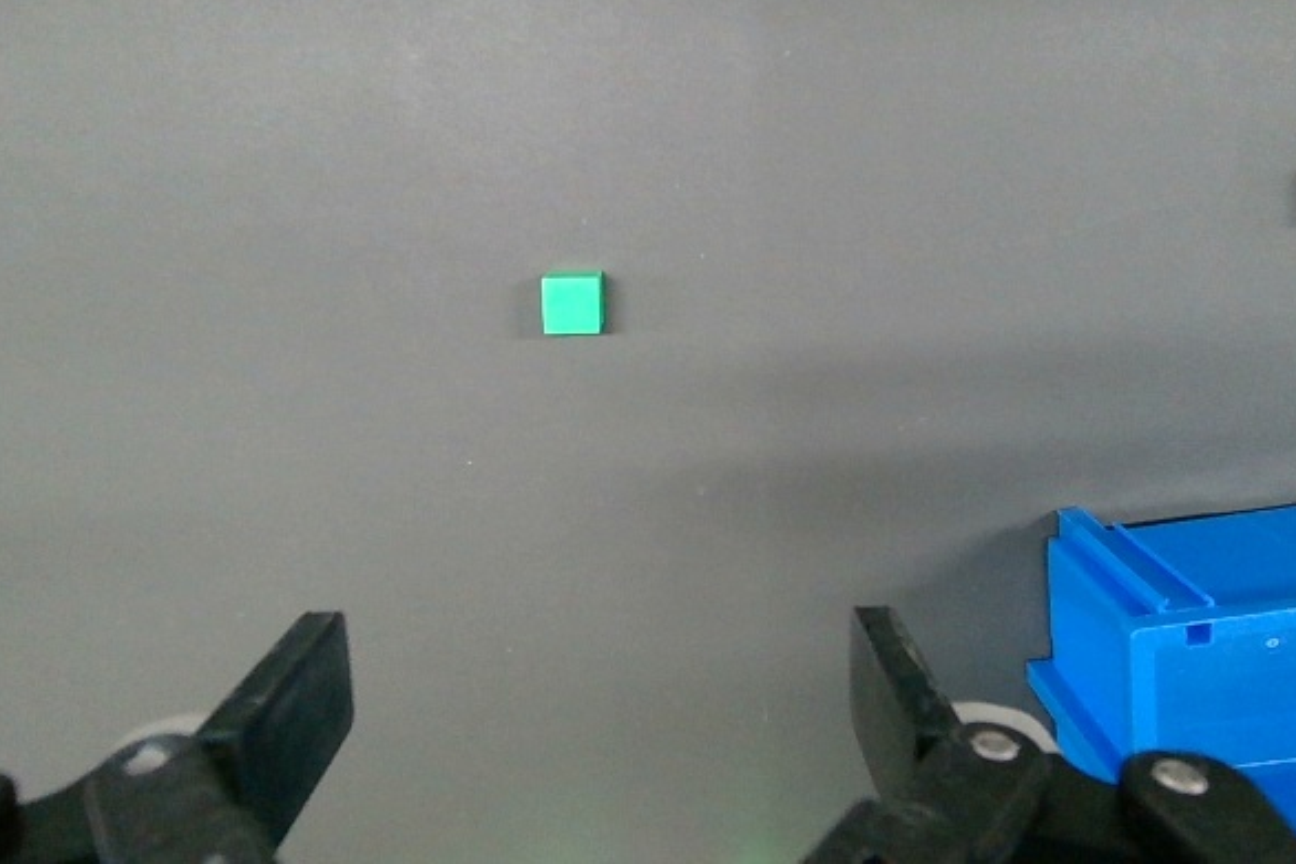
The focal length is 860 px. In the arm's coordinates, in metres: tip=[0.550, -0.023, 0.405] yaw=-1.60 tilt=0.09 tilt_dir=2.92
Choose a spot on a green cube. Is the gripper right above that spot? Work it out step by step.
Green cube: at (573, 294)
Spot straight below the gripper: (652, 327)
Gap right in the image ≈ -0.048 m
Gap up in the image ≈ 0.026 m
Image right, in the arm's axes = (cos(yaw), sin(yaw)) = (cos(-1.60), sin(-1.60)) = (-0.029, -1.000)
Image up, in the arm's axes = (-sin(yaw), cos(yaw)) = (1.000, -0.029)
Move = gap right * image right + gap up * image up = -0.048 * (-0.029, -1.000) + 0.026 * (1.000, -0.029) = (0.027, 0.047) m
Target = tip + move = (0.550, -0.023) + (0.027, 0.047) = (0.577, 0.024) m
Length of the move = sqrt(0.027^2 + 0.047^2) = 0.054 m
Lined up (within 0.02 m)? 0.054 >= 0.02, so no
